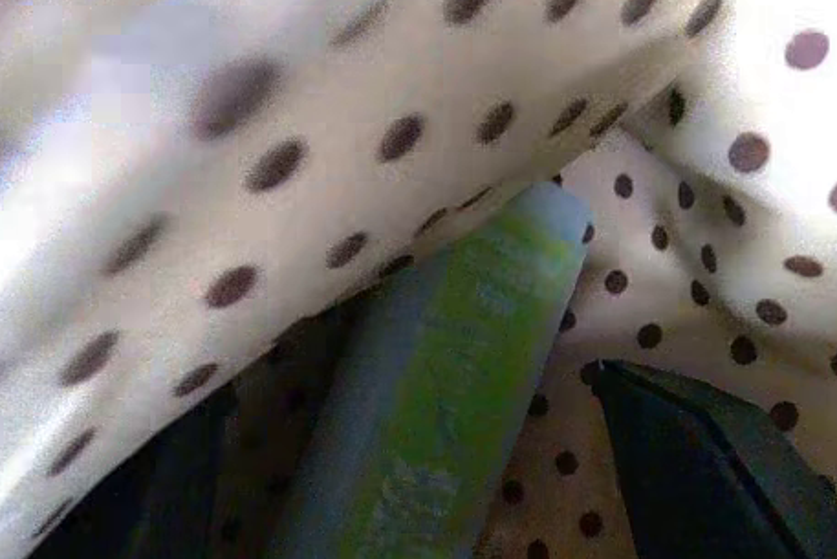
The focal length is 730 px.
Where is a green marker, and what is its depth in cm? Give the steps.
Pixel: (422, 473)
Edges: (310, 450), (485, 518)
Apparent span = sqrt((485 - 310)^2 + (518 - 450)^2) = 188 px
True span ≈ 2.4 cm
Depth = focal length * true span / apparent span = 730 * 2.4 / 188 = 9.3 cm
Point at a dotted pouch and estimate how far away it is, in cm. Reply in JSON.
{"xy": [751, 164], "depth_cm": 8.1}
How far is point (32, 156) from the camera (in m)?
0.044
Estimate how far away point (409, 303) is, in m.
0.094
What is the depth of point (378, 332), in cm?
9.5
